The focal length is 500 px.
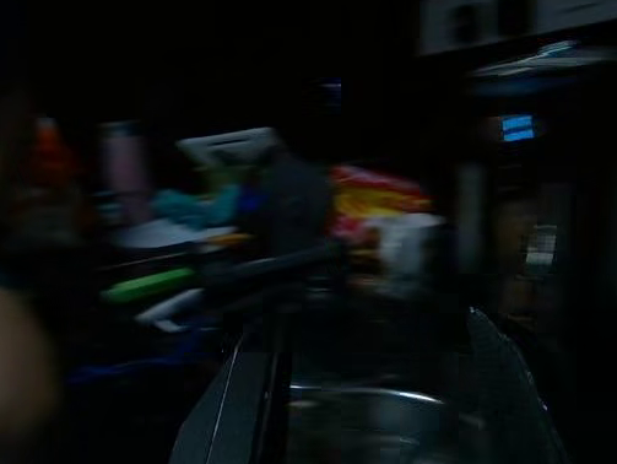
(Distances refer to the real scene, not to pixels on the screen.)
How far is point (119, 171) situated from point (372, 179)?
0.505 m

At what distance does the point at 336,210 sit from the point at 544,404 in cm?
62.8

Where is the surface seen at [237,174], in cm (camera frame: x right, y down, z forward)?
(-14.5, -11.6, 102.9)

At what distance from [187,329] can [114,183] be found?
20.11 inches

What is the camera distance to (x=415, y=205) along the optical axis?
0.655 metres

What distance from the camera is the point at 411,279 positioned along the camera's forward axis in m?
0.590

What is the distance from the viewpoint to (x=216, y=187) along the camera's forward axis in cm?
103.7

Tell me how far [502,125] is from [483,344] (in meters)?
0.277

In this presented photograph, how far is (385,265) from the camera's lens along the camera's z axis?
0.600 m

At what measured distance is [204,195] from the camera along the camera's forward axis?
995mm

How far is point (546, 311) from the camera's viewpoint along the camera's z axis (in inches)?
13.24

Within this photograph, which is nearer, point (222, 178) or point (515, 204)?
point (515, 204)

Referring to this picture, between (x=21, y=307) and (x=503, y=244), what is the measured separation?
44.4 centimetres

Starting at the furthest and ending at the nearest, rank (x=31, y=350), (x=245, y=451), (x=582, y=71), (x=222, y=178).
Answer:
(x=222, y=178), (x=31, y=350), (x=582, y=71), (x=245, y=451)

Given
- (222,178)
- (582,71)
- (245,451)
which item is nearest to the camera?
(245,451)

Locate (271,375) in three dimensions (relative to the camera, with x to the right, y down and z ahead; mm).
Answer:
(-6, 24, 82)

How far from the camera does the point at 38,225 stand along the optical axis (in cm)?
88.6

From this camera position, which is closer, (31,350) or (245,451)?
(245,451)

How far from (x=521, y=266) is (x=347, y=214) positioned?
35.4 cm

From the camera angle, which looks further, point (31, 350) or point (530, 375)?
point (31, 350)

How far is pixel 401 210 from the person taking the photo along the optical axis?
2.147 feet

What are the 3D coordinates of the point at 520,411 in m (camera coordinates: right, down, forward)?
(0.035, 0.029, 0.078)

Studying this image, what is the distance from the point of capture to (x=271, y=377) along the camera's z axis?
8.1cm
